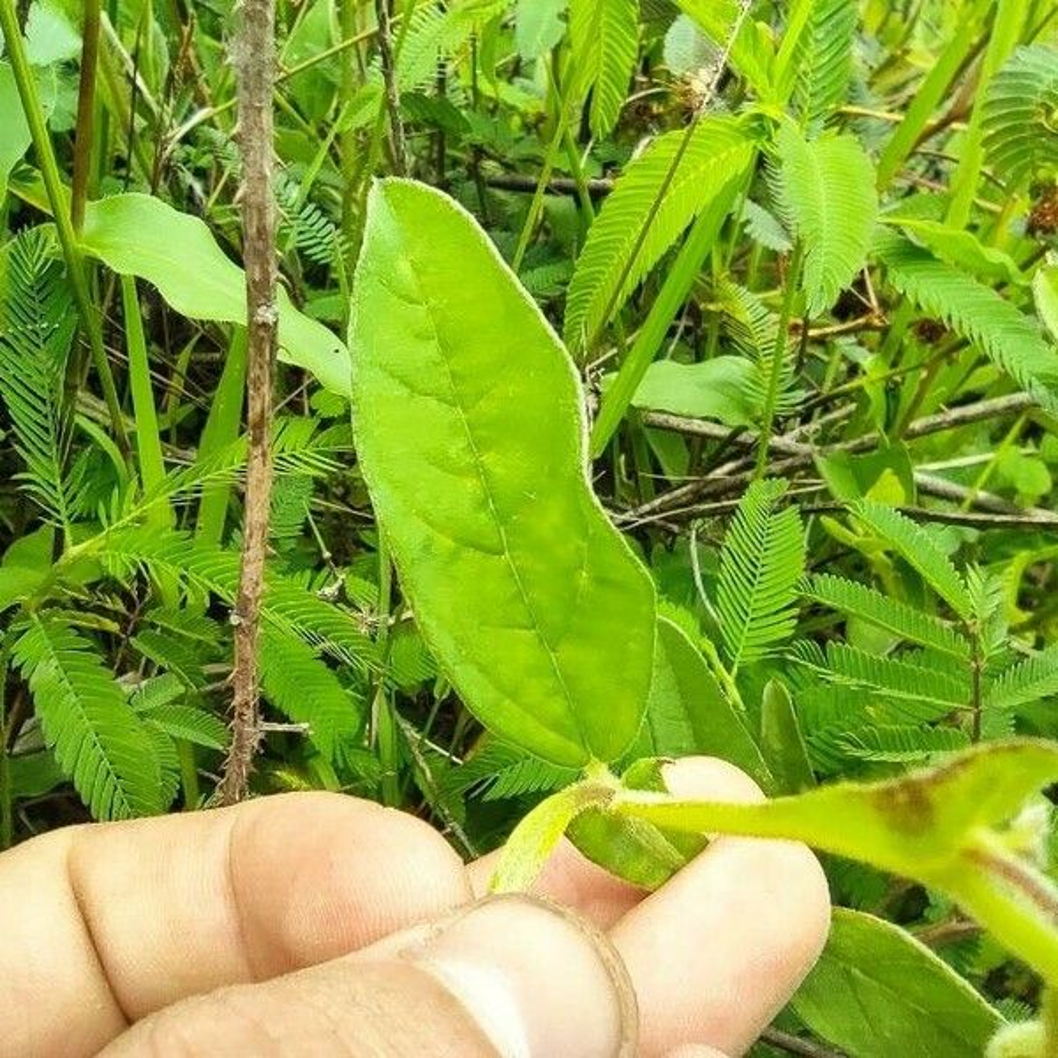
distance camera the large green leaf near 494,487
Round it.
roughly 25 centimeters
distance camera the hairy plant stem near 778,362
Round it.
roughly 35 centimeters
distance camera the fern-like leaflet near 223,582
Round it.
roughly 31 centimeters
wondering how long the fern-like leaflet near 223,582 is
Round it.
roughly 4 centimeters
What is the longest dimension of the large green leaf near 494,487? Round it.
roughly 7 centimeters
Is the large green leaf near 494,487 more than 5.7 centimeters wide, edge to edge? Return a boolean.
false
how far is it the fern-like leaflet near 223,582 to the hairy plant stem near 778,362
Round it.
roughly 10 centimeters
